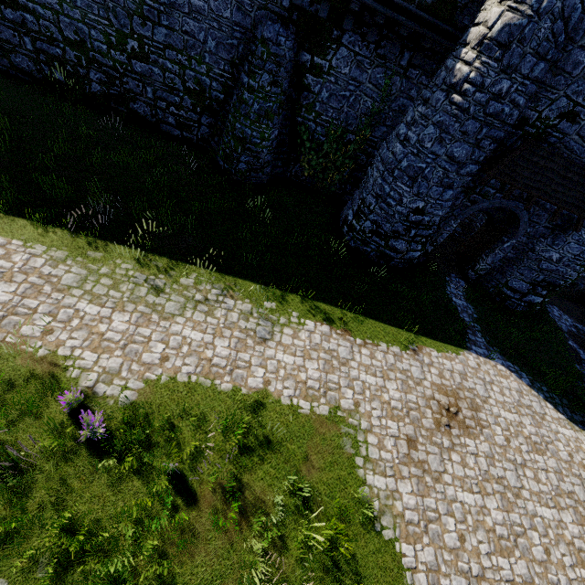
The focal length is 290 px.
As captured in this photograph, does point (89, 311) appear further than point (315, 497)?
Yes

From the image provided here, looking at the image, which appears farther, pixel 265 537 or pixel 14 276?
pixel 14 276

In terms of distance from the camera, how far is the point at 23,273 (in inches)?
306

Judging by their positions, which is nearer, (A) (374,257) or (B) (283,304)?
(B) (283,304)

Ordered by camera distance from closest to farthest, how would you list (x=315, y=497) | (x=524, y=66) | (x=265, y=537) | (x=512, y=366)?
(x=265, y=537), (x=315, y=497), (x=524, y=66), (x=512, y=366)

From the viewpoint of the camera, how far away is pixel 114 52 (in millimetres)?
12398

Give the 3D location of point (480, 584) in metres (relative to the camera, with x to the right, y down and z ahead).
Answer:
(4.40, 6.84, 6.85)

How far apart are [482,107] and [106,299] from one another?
12.9m

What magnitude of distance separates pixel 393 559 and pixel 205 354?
6523 millimetres

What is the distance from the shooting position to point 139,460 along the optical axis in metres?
6.11

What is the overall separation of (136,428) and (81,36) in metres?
15.7

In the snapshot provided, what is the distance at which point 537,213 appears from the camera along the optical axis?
41.6 feet

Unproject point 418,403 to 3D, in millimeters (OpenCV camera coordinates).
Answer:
(4025, 3557, 9367)

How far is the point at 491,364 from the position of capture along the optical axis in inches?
474

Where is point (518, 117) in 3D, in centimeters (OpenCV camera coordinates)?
(775, -600, 1002)

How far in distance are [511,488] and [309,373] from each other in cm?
685

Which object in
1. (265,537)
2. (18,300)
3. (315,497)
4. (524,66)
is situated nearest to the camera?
(265,537)

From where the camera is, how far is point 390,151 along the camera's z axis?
11750 mm

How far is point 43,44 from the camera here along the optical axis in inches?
489

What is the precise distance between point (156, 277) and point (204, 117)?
928 cm

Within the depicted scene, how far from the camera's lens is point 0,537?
4898mm

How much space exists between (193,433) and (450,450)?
742 centimetres

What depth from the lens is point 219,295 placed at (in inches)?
372
